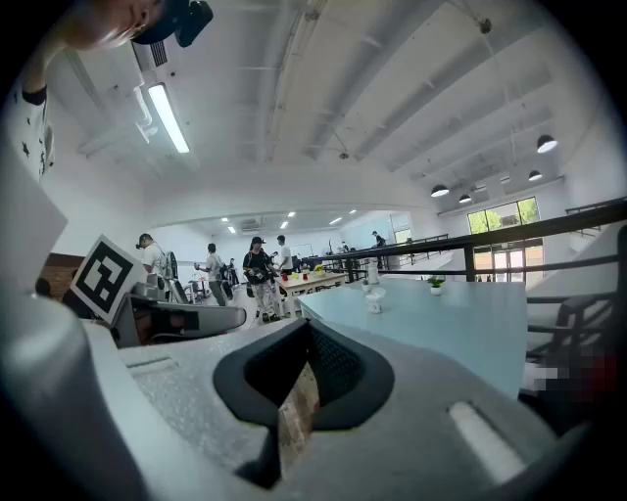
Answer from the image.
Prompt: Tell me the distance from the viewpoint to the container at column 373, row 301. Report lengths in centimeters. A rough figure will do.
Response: roughly 67 centimeters

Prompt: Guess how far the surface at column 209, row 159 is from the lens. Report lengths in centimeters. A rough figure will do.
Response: roughly 281 centimeters

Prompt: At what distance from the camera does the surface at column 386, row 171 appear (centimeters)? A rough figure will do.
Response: roughly 464 centimeters

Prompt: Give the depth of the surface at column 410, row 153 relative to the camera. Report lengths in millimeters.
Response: roughly 3689 millimeters

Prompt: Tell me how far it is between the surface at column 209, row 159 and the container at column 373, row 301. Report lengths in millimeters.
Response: roughly 4155 millimeters

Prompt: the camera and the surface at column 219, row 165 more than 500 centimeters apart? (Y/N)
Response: N

